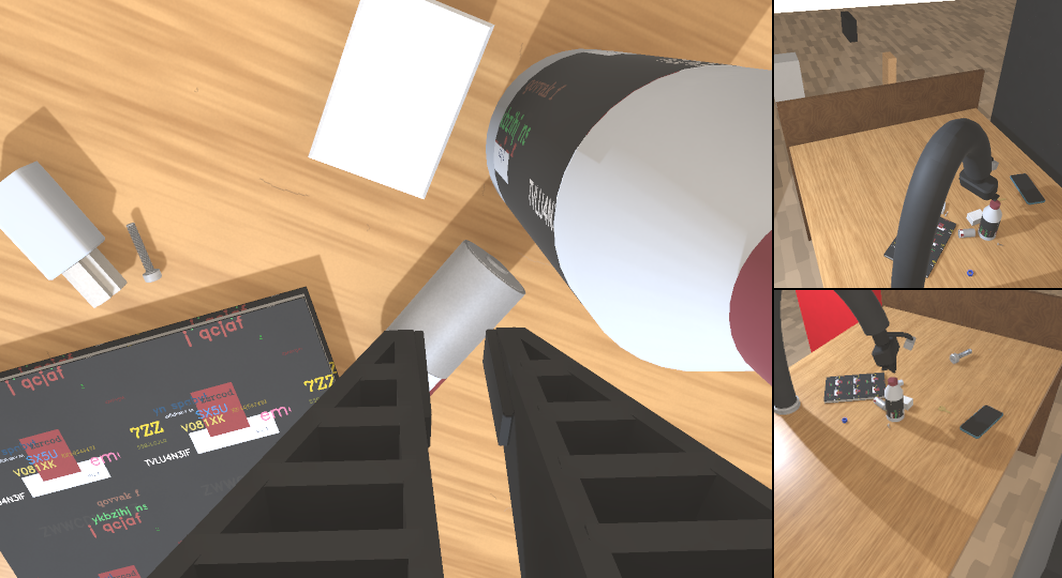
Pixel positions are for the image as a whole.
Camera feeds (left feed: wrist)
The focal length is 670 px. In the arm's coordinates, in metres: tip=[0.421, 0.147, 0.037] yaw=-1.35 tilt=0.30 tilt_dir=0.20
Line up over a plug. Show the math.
Plug: pixel (55, 234)
Going straight down, the gripper lands at: (408, 176)
Gap right in the picture ~ -0.107 m
Gap up in the picture ~ -0.018 m
Picture right, in the arm's axes = (cos(yaw), sin(yaw)) = (cos(-1.35), sin(-1.35)) = (0.219, -0.976)
Picture up, in the arm's axes = (-sin(yaw), cos(yaw)) = (0.976, 0.219)
Move = gap right * picture right + gap up * picture up = -0.107 * (0.219, -0.976) + (-0.018) * (0.976, 0.219) = (-0.041, 0.100) m
Goal = tip + move = (0.421, 0.147) + (-0.041, 0.100) = (0.380, 0.247) m
Length of the move = sqrt((-0.041)**2 + 0.100**2) = 0.108 m
Lined up before the move (within 0.02 m)? 0.108 >= 0.02, so no
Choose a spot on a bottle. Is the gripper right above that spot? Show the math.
Bottle: pixel (649, 197)
Going straight down, the gripper lands at: (408, 176)
Gap right in the picture ~ 0.034 m
Gap up in the picture ~ 0.014 m (measured in the arm's xy plane; from this camera angle, the point appears below the landing spot)
Picture right, in the arm's axes = (cos(yaw), sin(yaw)) = (cos(-1.35), sin(-1.35)) = (0.219, -0.976)
Picture up, in the arm's axes = (-sin(yaw), cos(yaw)) = (0.976, 0.219)
Move = gap right * picture right + gap up * picture up = 0.034 * (0.219, -0.976) + 0.014 * (0.976, 0.219) = (0.021, -0.030) m
Goal = tip + move = (0.421, 0.147) + (0.021, -0.030) = (0.442, 0.117) m
Length of the move = sqrt(0.021**2 + (-0.030)**2) = 0.037 m
Lined up (within 0.02 m)? 0.037 >= 0.02, so no
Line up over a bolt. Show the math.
Bolt: pixel (142, 254)
Going straight down, the gripper lands at: (408, 176)
Gap right in the picture ~ -0.085 m
Gap up in the picture ~ -0.029 m
Picture right, in the arm's axes = (cos(yaw), sin(yaw)) = (cos(-1.35), sin(-1.35)) = (0.219, -0.976)
Picture up, in the arm's axes = (-sin(yaw), cos(yaw)) = (0.976, 0.219)
Move = gap right * picture right + gap up * picture up = -0.085 * (0.219, -0.976) + (-0.029) * (0.976, 0.219) = (-0.047, 0.077) m
Goal = tip + move = (0.421, 0.147) + (-0.047, 0.077) = (0.374, 0.224) m
Length of the move = sqrt((-0.047)**2 + 0.077**2) = 0.090 m
Lined up before the move (within 0.02 m)? 0.090 >= 0.02, so no
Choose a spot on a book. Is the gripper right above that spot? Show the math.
Book: pixel (147, 433)
Going straight down, the gripper lands at: (408, 176)
Gap right in the picture ~ -0.091 m
Gap up in the picture ~ -0.093 m
Picture right, in the arm's axes = (cos(yaw), sin(yaw)) = (cos(-1.35), sin(-1.35)) = (0.219, -0.976)
Picture up, in the arm's axes = (-sin(yaw), cos(yaw)) = (0.976, 0.219)
Move = gap right * picture right + gap up * picture up = -0.091 * (0.219, -0.976) + (-0.093) * (0.976, 0.219) = (-0.111, 0.068) m
Goal = tip + move = (0.421, 0.147) + (-0.111, 0.068) = (0.310, 0.215) m
Length of the move = sqrt((-0.111)**2 + 0.068**2) = 0.130 m
Lined up (within 0.02 m)? 0.130 >= 0.02, so no
